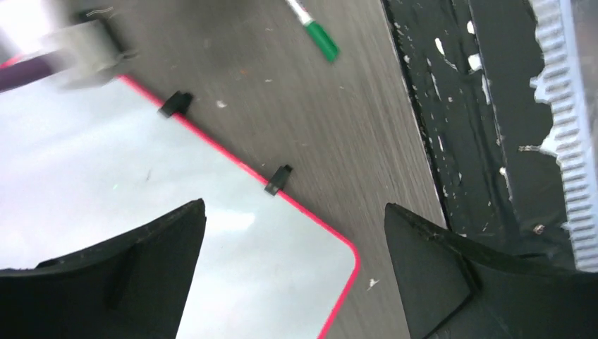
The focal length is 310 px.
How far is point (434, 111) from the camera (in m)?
0.29
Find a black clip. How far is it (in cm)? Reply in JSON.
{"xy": [279, 179], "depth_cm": 32.7}
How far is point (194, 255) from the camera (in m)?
0.14
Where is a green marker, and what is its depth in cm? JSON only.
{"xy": [316, 32], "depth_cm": 28.8}
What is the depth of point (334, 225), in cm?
36.2
